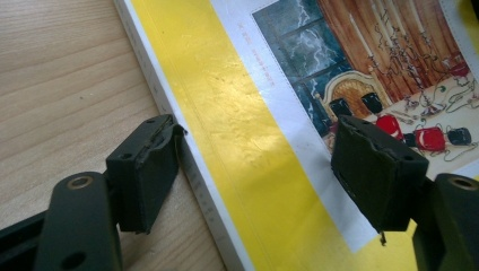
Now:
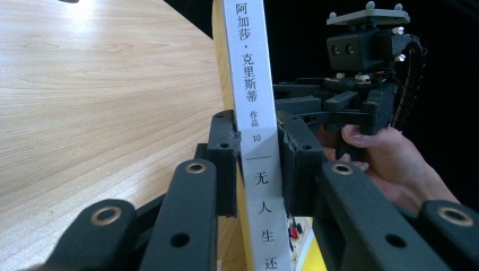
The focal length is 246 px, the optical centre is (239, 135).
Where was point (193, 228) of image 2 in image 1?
on the gripper
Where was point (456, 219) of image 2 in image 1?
on the gripper
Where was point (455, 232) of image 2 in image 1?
on the gripper
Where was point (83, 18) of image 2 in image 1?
out of view
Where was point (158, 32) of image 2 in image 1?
out of view
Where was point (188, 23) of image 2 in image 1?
out of view
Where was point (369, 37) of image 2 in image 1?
moved
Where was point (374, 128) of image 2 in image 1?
moved
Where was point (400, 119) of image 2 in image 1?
moved
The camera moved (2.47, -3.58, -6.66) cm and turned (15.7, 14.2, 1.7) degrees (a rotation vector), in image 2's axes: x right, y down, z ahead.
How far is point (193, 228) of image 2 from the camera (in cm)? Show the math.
Same point in image 1: it moves with the camera, so can't triangulate
Depth ≈ 5.3 cm
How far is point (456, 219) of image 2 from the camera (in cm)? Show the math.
Same point in image 1: it moves with the camera, so can't triangulate
Depth ≈ 5.7 cm
